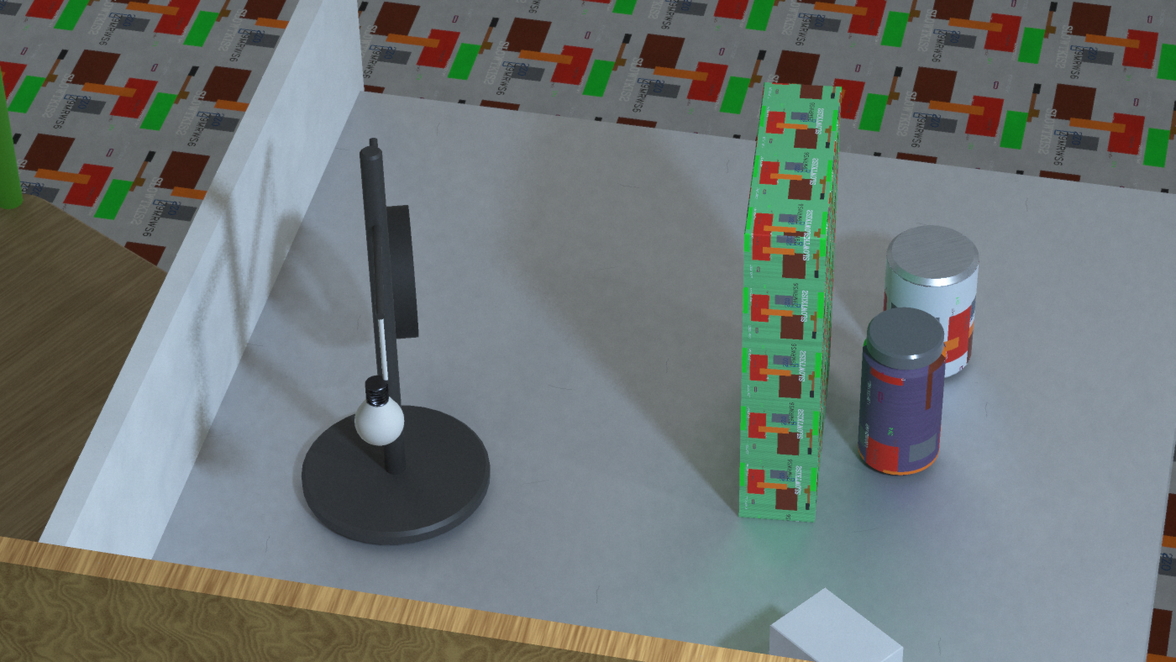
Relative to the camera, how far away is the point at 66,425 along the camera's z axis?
335.7cm

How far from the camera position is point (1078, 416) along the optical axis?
2.67 meters

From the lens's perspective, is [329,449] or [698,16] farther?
[698,16]

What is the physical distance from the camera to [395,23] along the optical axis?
181.75 inches

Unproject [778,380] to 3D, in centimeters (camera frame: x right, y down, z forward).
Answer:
(14.3, 3.8, 249.3)

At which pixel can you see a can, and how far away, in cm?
(936,284), 263.5 cm

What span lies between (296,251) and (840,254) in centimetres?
46.5

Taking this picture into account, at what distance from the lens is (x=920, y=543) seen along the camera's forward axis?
8.438 feet

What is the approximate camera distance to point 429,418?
266.5 centimetres

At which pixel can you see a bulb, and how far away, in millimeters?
(378, 414), 2411 millimeters

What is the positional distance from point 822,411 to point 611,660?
713 millimetres

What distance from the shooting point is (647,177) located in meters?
2.91

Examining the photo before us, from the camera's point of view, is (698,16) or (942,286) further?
(698,16)

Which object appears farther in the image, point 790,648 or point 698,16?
point 698,16

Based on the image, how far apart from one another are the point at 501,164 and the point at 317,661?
3.297 ft

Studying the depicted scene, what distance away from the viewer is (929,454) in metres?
2.62

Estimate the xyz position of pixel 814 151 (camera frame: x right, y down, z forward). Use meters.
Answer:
(0.168, -0.133, 2.469)

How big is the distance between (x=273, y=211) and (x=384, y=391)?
41.6 centimetres

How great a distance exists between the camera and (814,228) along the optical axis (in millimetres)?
2404
